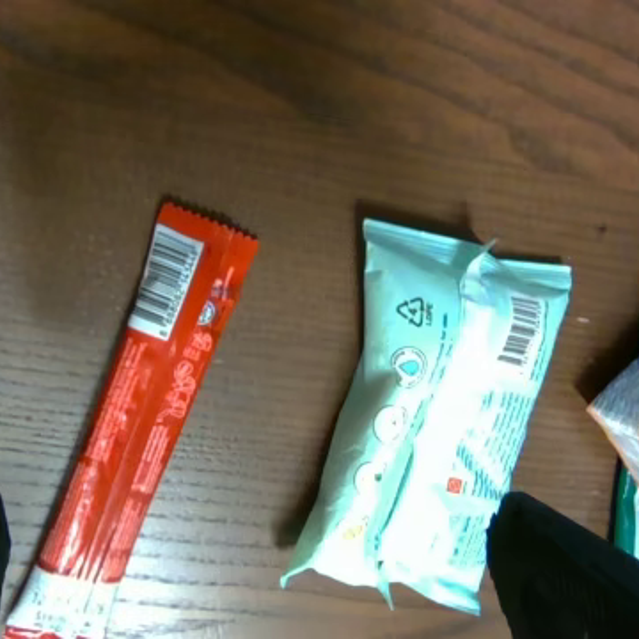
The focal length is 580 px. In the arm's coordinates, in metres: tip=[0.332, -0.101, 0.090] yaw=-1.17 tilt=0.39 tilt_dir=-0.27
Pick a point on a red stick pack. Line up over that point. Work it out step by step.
Red stick pack: at (153, 418)
Where the gripper would land: (169, 382)
Gap right in the picture ≈ -0.006 m
Gap up in the picture ≈ -0.012 m
Picture right, in the arm's axes = (cos(yaw), sin(yaw)) = (cos(-1.17), sin(-1.17)) = (0.390, -0.921)
Picture up, in the arm's axes = (-sin(yaw), cos(yaw)) = (0.921, 0.390)
Move = gap right × picture right + gap up × picture up = -0.006 × (0.390, -0.921) + (-0.012) × (0.921, 0.390) = (-0.013, 0.001) m
New position = tip + move = (0.332, -0.101) + (-0.013, 0.001) = (0.319, -0.100) m
Length of the move = √((-0.013)² + 0.001²) = 0.013 m
Lined up before moving (within 0.02 m)? 0.013 < 0.02, so yes
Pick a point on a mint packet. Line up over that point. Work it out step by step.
Mint packet: at (435, 426)
Where the gripper would land: (169, 382)
Gap right in the picture ≈ 0.086 m
Gap up in the picture ≈ -0.016 m
Picture right, in the arm's axes = (cos(yaw), sin(yaw)) = (cos(-1.17), sin(-1.17)) = (0.390, -0.921)
Picture up, in the arm's axes = (-sin(yaw), cos(yaw)) = (0.921, 0.390)
Move = gap right × picture right + gap up × picture up = 0.086 × (0.390, -0.921) + (-0.016) × (0.921, 0.390) = (0.019, -0.085) m
New position = tip + move = (0.332, -0.101) + (0.019, -0.085) = (0.351, -0.186) m
Length of the move = √(0.019² + (-0.085)²) = 0.087 m
Lined up before moving (within 0.02 m)? 0.087 ≥ 0.02, so no
